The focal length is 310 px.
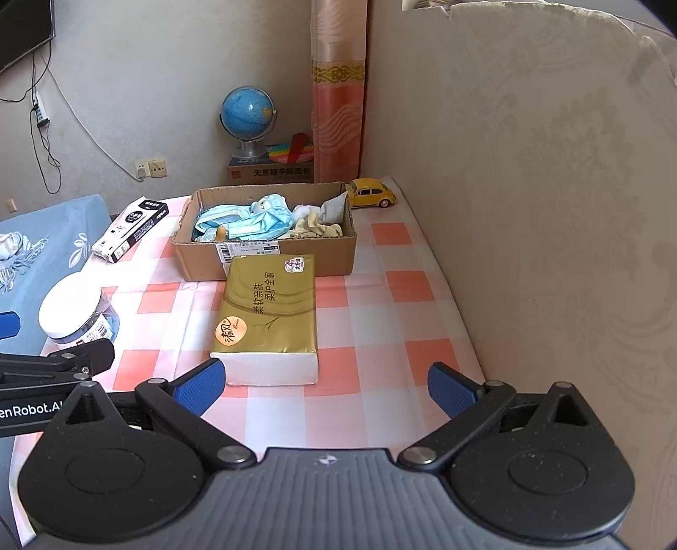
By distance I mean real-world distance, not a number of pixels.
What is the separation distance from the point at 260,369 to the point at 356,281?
0.180 meters

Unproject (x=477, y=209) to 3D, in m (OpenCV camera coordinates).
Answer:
(0.171, -0.093, 0.325)

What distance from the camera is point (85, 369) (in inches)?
4.70

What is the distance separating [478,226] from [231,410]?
32.8 centimetres

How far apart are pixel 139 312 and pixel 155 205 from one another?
0.247 m

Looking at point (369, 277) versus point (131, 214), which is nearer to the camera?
point (369, 277)

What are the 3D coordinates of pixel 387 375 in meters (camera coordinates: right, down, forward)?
(0.061, 0.086, 0.311)

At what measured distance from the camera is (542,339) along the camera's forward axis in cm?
22.1

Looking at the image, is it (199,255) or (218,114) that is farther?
(218,114)

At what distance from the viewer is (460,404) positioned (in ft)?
0.331

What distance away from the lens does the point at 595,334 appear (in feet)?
0.525

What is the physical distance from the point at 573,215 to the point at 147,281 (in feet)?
1.639

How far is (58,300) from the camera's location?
285 millimetres

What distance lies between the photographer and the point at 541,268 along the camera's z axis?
8.80 inches

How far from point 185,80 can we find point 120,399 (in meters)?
1.380

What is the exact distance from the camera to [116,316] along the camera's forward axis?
0.348 meters

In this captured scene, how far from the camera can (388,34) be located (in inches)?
20.94

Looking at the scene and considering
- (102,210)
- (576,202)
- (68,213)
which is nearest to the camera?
(576,202)

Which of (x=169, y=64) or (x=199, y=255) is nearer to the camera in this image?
(x=199, y=255)

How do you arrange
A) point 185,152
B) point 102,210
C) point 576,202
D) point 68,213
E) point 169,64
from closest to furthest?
point 576,202, point 68,213, point 102,210, point 169,64, point 185,152

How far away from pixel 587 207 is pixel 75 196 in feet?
6.325

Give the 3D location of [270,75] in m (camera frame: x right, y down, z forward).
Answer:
(-0.229, -0.859, 1.037)

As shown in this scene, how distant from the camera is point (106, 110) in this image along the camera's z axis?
0.981 meters
